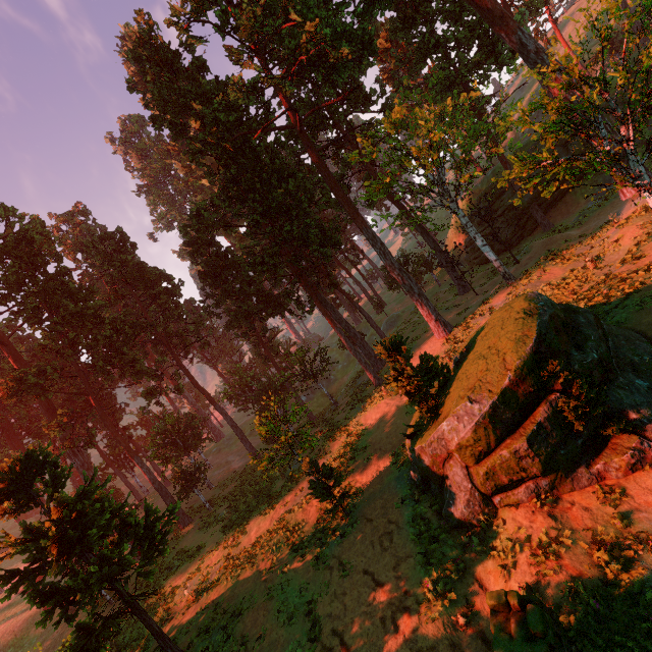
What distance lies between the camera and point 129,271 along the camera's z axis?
3512 centimetres

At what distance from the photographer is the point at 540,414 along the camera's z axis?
991cm

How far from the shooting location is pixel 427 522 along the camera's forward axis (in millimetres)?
12812

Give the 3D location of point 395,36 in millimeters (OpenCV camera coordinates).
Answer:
(7024, -29172, 32812)

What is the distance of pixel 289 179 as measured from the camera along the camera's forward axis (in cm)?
2697

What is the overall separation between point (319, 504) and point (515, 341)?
14.5 meters

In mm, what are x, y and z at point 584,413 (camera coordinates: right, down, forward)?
(7947, 2680, 10031)

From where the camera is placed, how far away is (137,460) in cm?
2883

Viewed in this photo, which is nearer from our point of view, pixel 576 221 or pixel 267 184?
pixel 267 184

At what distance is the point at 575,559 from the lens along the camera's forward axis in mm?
8594

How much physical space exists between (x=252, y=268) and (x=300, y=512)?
19.3 m

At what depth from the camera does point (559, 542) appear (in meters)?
9.09

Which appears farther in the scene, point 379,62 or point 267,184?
point 379,62

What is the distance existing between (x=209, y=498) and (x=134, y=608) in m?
20.4

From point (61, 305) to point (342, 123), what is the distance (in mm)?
32390

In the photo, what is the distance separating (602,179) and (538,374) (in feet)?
105

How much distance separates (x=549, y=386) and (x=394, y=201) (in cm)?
2647

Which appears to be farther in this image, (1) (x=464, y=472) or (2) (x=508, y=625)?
(1) (x=464, y=472)

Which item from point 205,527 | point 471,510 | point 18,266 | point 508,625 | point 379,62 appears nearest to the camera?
point 508,625

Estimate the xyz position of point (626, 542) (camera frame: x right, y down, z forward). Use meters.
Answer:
(7.52, 5.43, 8.17)

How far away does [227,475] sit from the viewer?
36.0 m

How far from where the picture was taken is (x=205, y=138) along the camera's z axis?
27.1 m

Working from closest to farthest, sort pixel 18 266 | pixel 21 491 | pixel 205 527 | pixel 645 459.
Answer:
pixel 645 459
pixel 21 491
pixel 205 527
pixel 18 266
